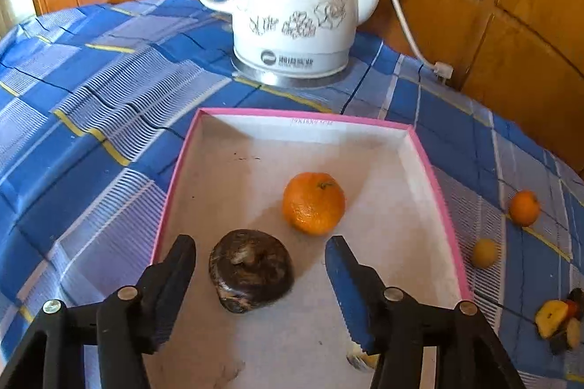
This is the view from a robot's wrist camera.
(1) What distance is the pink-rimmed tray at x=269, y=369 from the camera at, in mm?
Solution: roughly 122 millimeters
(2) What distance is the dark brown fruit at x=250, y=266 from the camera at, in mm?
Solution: roughly 138 millimeters
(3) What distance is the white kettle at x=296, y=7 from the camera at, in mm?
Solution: roughly 227 millimeters
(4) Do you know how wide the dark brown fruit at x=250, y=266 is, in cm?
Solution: roughly 4.5 centimeters
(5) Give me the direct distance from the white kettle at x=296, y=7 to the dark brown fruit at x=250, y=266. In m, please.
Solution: roughly 0.230 meters
